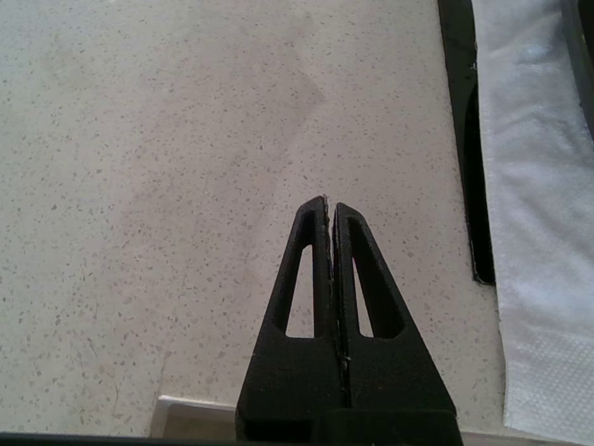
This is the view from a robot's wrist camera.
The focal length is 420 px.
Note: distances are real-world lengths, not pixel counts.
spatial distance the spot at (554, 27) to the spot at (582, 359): 33.8 cm
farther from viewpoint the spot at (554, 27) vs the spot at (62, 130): the spot at (554, 27)
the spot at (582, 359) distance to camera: 28.5 cm
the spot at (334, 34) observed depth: 45.1 cm
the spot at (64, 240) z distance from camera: 30.4 cm
